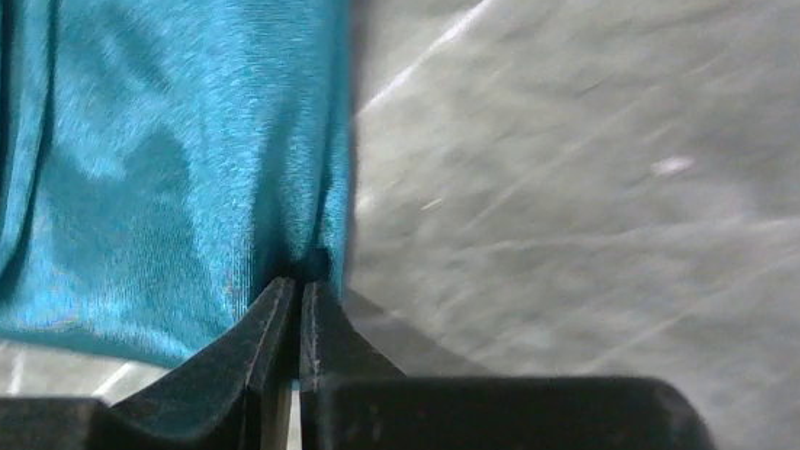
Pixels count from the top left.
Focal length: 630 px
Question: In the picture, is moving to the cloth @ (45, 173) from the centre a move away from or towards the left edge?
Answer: towards

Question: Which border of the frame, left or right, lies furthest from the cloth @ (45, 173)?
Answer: right

